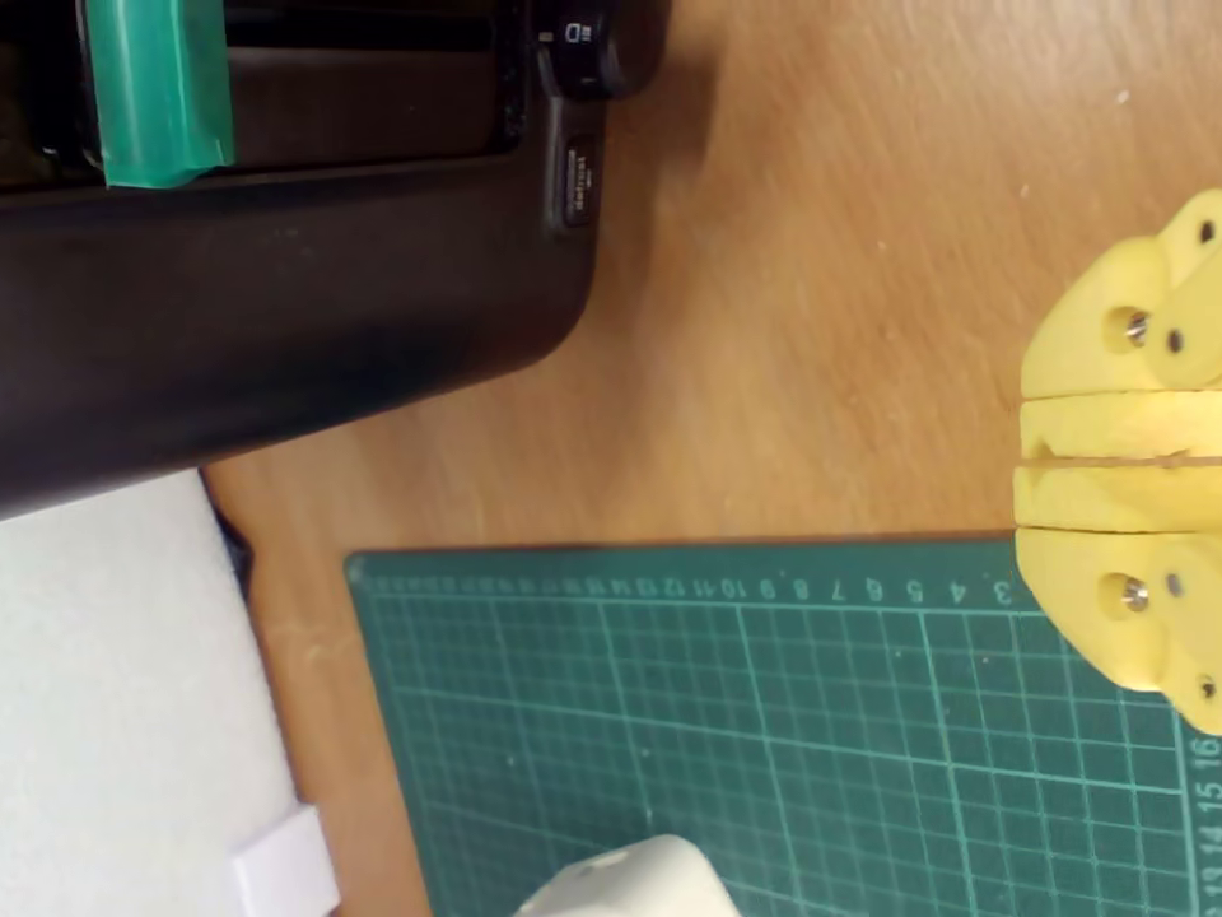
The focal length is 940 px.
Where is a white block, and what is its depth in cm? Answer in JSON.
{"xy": [283, 867], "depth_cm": 67.4}
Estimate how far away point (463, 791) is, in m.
0.558
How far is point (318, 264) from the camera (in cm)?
26.3
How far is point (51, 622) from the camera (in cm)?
58.0
